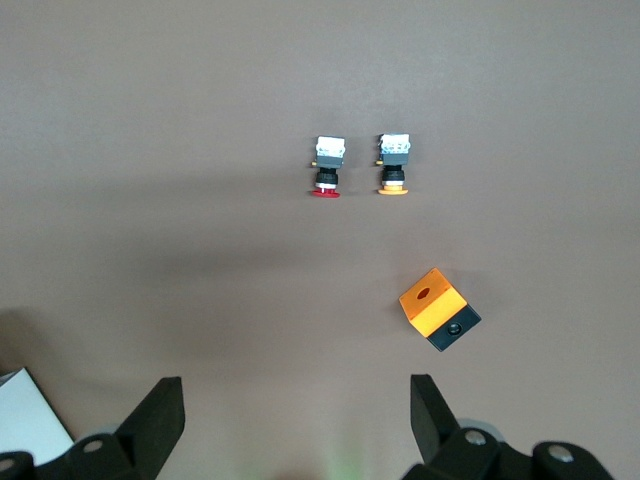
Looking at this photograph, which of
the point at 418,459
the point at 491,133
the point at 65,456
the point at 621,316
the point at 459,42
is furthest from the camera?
the point at 418,459

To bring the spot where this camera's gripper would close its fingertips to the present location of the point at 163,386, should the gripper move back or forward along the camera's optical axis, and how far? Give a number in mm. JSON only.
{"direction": "back", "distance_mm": 22}

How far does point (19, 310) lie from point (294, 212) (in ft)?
1.439

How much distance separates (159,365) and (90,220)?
243 millimetres

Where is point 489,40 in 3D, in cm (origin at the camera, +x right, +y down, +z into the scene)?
(20.7, -24.9, 47.4)

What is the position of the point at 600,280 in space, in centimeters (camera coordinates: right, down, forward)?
(41.0, 5.7, 56.6)

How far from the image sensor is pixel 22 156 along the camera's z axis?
1.671 ft

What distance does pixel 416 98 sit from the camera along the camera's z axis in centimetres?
49.3

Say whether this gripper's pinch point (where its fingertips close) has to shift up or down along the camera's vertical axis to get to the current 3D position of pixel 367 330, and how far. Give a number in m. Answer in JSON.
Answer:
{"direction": "down", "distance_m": 0.075}

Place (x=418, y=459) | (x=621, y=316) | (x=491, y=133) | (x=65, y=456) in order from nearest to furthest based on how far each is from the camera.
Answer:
(x=65, y=456) → (x=491, y=133) → (x=621, y=316) → (x=418, y=459)

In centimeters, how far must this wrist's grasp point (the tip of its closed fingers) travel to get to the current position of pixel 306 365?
46.0

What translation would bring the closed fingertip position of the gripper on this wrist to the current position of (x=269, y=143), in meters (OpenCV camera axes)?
(-0.059, -0.189, 0.345)

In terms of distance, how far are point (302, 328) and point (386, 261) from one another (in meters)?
0.162

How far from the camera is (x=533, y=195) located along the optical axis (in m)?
0.530

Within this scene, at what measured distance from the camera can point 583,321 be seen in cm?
58.5

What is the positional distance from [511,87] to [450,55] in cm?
9.0

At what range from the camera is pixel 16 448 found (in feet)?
1.782

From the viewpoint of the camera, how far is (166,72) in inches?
19.03

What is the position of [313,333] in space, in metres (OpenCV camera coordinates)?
(-0.014, 0.140, 0.588)

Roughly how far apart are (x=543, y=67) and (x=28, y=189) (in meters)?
0.696

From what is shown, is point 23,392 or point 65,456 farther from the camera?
point 23,392

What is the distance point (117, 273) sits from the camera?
55.7cm

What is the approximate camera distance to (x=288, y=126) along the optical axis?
1.649 feet

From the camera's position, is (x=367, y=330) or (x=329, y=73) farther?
(x=367, y=330)

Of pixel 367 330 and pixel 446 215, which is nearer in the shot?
pixel 446 215

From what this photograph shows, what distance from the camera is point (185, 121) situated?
500 millimetres

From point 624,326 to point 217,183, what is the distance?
25.32 inches
